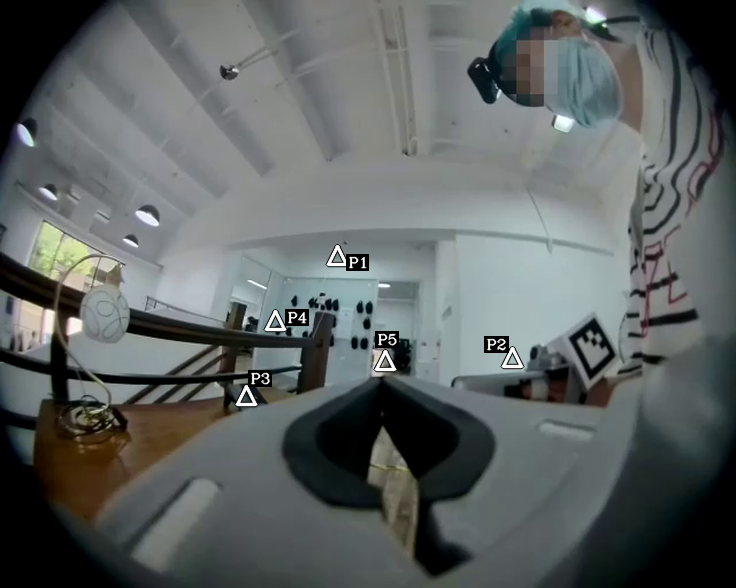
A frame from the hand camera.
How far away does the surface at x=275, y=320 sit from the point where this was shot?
13.2 feet.

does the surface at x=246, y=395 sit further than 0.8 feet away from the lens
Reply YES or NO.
YES.

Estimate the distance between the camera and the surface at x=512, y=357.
4.0 feet.

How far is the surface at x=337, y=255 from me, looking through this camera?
13.7 feet.

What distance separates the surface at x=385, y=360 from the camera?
19.5 feet.

